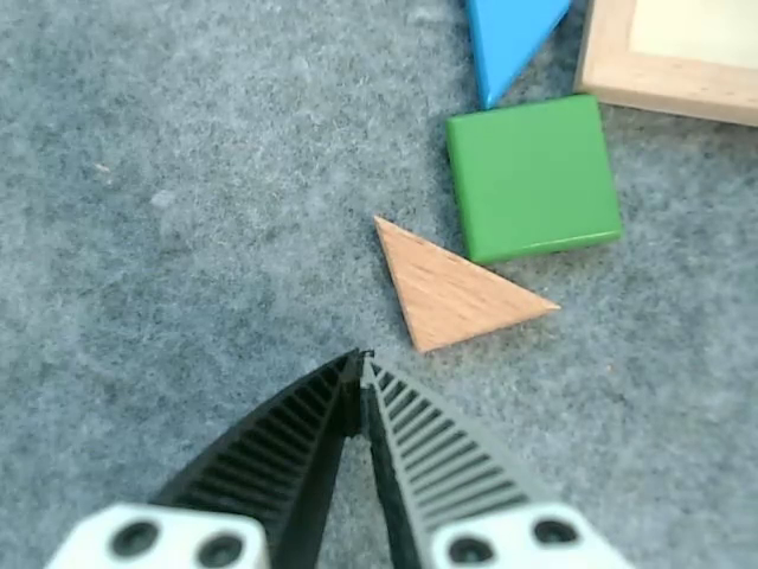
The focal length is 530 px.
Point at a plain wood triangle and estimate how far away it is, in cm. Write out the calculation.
Location: (450, 291)
Opposite edges: (422, 352), (467, 261)
Span in pixels = sqrt((467 - 422)**2 + (352 - 261)**2) = 102 px
True span ~ 2.4 cm
Depth = focal length * true span / span in pixels = 530 * 2.4 / 102 = 12.5 cm
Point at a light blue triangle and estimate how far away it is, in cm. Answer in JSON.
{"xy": [508, 36], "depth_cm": 12.9}
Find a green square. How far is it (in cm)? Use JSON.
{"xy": [532, 177], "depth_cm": 12.6}
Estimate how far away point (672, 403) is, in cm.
12.9
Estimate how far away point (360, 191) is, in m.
0.14
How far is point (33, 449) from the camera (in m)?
0.14
